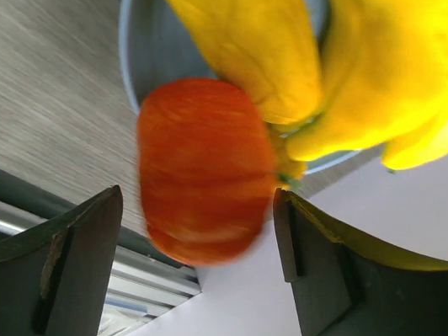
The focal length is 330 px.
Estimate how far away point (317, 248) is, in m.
0.099
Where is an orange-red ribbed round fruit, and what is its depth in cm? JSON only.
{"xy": [208, 164], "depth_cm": 12.8}
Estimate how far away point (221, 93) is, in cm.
13.2
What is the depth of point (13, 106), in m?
0.171
